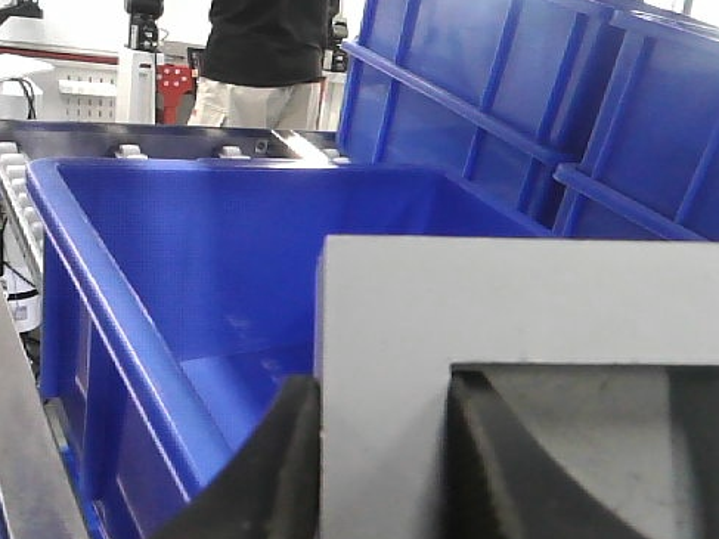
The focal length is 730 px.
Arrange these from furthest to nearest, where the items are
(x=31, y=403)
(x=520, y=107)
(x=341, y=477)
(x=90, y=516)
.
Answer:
(x=520, y=107) > (x=31, y=403) > (x=90, y=516) > (x=341, y=477)

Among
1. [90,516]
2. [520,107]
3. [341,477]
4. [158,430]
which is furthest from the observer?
[520,107]

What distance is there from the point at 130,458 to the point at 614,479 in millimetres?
310

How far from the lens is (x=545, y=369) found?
0.113 meters

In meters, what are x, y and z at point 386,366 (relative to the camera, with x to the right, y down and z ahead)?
(0.004, 0.015, 0.109)

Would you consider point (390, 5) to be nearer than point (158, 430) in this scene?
No

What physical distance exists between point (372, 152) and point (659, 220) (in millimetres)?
514

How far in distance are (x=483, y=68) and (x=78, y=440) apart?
615mm

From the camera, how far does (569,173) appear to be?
0.733 meters

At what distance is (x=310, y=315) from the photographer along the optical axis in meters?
0.640

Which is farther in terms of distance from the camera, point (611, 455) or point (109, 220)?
point (109, 220)

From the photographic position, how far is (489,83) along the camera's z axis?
839 millimetres

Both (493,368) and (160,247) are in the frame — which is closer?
(493,368)

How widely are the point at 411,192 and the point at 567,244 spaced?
0.527 meters

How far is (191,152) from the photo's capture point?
1.041 meters

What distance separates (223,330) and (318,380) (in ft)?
1.618

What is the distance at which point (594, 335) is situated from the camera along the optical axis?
0.361 feet

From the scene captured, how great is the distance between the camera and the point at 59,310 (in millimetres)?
470

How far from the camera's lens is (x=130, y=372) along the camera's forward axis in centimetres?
31.0

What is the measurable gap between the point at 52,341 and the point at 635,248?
455 millimetres

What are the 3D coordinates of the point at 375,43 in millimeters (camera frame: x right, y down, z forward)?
(23, -328, 1041)

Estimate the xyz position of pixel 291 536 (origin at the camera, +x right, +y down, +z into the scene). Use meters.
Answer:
(-0.008, 0.031, 0.085)

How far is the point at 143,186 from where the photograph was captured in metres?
0.497
